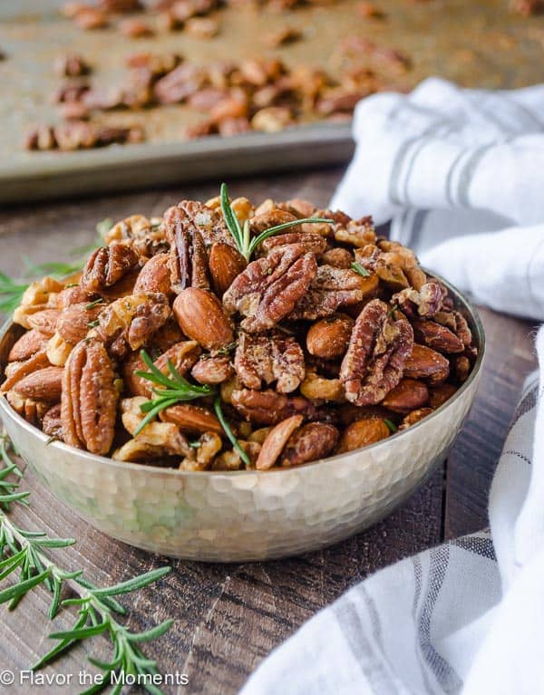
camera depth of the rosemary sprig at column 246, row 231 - 37.4 centimetres
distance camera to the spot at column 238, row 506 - 34.1 centimetres
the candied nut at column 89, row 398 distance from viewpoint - 35.0 centimetres
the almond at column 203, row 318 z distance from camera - 35.6 centimetres
